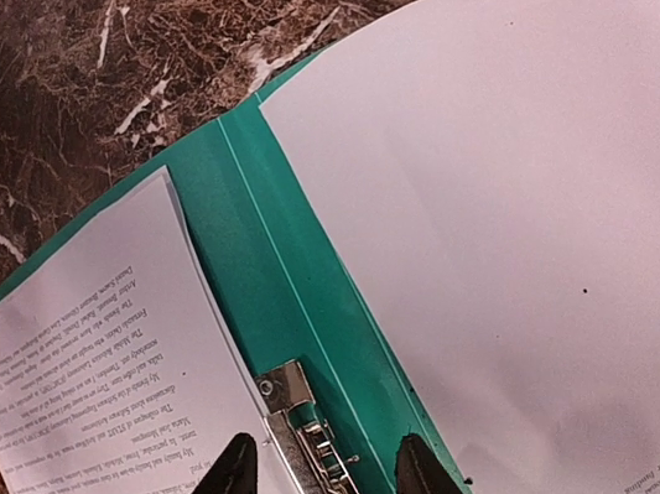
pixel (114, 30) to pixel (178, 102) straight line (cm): 8.8
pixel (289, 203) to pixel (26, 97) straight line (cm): 22.0
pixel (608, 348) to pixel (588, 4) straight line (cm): 14.8
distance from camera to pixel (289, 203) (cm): 16.4
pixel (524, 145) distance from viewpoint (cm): 14.5
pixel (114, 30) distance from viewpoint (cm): 21.2
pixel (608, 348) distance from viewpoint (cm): 12.8
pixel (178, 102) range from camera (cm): 18.9
